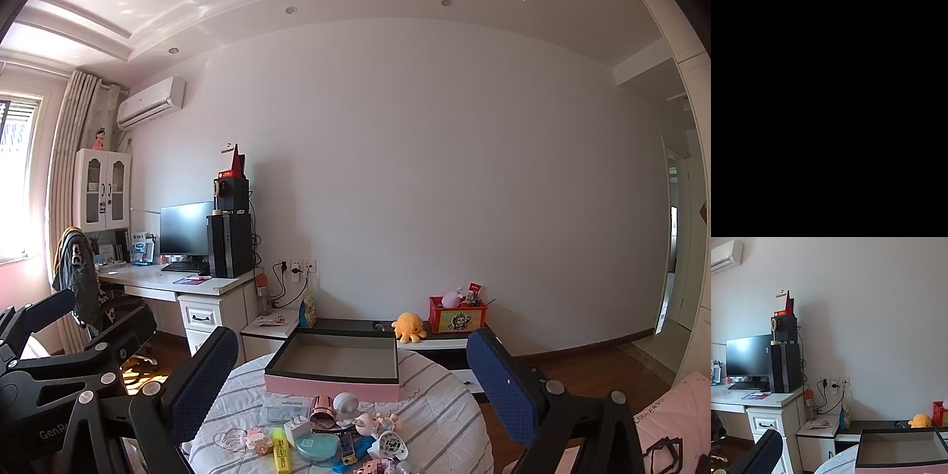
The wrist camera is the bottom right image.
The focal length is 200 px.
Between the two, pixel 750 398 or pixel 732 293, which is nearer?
pixel 750 398

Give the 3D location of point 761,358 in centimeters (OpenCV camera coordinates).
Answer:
(-62.0, 1.6, 174.7)

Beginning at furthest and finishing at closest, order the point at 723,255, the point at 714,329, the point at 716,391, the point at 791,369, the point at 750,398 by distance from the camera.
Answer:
1. the point at 714,329
2. the point at 723,255
3. the point at 716,391
4. the point at 791,369
5. the point at 750,398

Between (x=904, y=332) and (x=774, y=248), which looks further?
(x=774, y=248)

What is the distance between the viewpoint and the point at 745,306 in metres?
1.96

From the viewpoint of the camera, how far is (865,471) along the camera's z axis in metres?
0.47

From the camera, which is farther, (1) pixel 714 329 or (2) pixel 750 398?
(1) pixel 714 329

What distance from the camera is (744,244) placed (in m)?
1.97

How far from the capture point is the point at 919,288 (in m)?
1.56

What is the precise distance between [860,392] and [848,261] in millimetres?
1188

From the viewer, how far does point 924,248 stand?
152.4 cm

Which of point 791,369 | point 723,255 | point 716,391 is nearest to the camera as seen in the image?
point 791,369

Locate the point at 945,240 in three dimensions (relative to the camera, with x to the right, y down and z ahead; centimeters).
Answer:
(104.4, -114.4, 146.2)

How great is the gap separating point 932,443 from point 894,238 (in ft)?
5.71

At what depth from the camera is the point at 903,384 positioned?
1618 mm

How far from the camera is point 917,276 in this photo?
1.55 metres

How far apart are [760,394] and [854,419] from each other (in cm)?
85.5

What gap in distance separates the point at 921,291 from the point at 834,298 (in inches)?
30.29

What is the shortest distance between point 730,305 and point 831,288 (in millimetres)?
1155

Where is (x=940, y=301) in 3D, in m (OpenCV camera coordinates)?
(0.944, -0.495, 1.516)

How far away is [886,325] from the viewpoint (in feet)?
5.37

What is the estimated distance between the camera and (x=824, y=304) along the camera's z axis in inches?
69.09

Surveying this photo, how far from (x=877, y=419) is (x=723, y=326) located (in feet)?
6.25
